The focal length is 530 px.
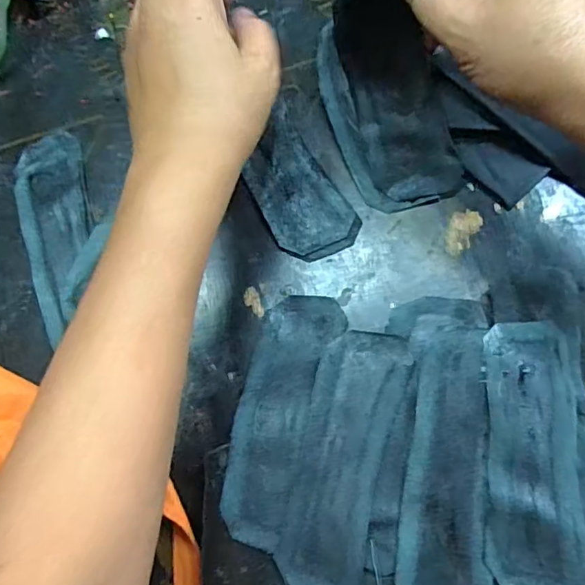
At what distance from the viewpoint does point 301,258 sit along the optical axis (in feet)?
1.151

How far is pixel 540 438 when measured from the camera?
0.910 ft

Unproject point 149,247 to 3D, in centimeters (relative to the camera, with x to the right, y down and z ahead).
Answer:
(-6.4, -1.9, 24.2)

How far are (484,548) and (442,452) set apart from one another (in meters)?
0.054

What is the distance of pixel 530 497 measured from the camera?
270 millimetres

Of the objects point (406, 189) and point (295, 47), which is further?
point (295, 47)

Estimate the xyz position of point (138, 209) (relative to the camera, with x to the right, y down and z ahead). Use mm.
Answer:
(-70, -36, 247)

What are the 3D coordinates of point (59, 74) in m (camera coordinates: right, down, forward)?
(-0.171, -0.157, 0.412)

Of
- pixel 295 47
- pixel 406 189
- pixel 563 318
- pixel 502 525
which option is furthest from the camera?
pixel 295 47

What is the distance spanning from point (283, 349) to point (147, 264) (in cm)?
12.1

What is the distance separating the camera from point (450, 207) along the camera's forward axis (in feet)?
1.138

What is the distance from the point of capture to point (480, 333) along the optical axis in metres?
0.297

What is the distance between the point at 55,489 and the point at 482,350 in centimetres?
22.2

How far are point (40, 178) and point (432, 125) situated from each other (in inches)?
10.56

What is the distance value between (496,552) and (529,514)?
2.6 centimetres

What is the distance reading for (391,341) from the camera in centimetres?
30.3

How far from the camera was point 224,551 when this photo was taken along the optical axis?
288 mm

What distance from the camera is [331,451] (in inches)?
11.52

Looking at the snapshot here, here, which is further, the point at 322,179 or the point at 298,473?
the point at 322,179

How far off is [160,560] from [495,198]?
12.08 inches

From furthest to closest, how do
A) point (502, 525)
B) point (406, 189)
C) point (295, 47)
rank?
point (295, 47)
point (406, 189)
point (502, 525)

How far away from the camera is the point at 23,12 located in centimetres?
42.8

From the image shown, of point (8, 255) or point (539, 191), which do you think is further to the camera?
point (8, 255)
